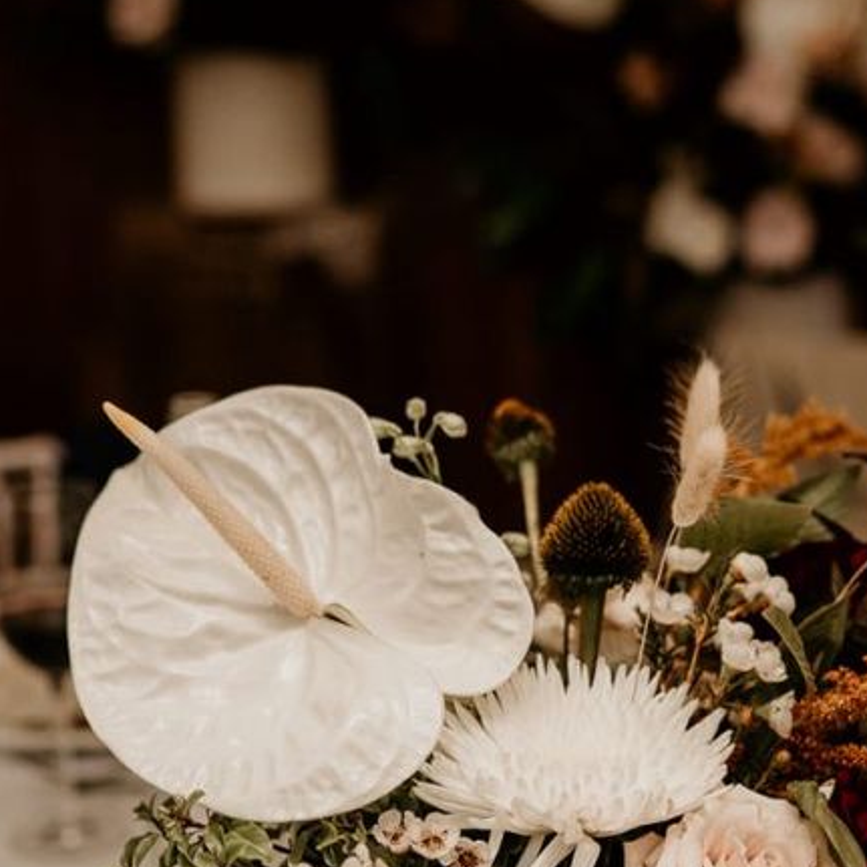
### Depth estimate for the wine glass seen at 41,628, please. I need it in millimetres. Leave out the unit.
1521

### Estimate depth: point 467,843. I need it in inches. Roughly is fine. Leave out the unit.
41

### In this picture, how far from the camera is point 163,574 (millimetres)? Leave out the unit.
1104

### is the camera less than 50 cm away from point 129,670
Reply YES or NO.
NO

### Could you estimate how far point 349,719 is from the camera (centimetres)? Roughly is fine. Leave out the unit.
105

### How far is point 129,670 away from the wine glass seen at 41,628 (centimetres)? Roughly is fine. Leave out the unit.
44

